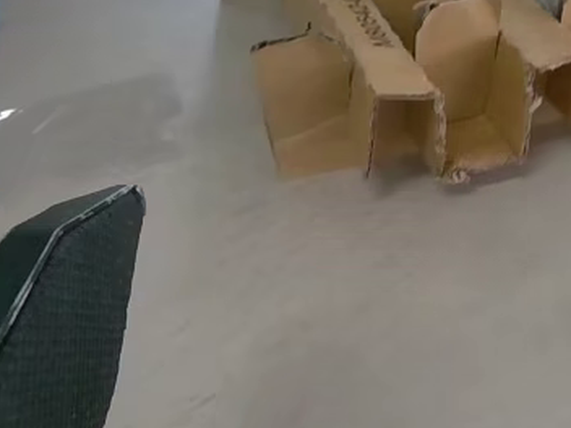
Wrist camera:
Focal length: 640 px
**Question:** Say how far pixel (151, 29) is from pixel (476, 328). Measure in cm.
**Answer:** 19.4 cm.

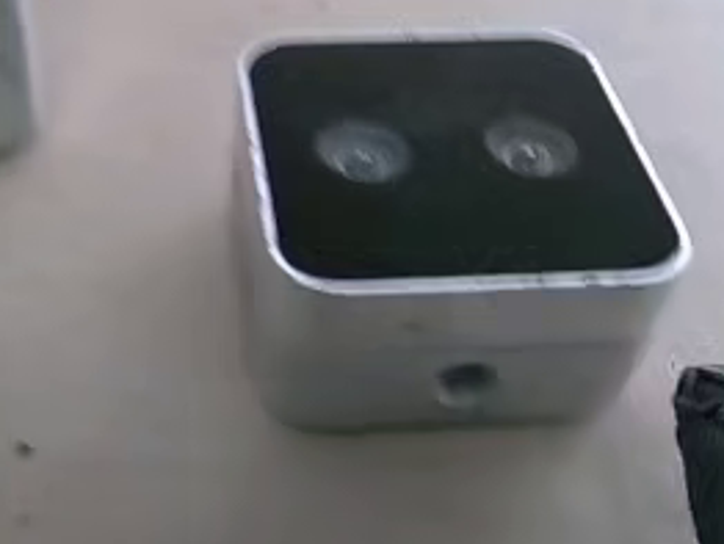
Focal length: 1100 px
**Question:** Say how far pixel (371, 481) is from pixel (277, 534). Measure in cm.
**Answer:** 1.2 cm.

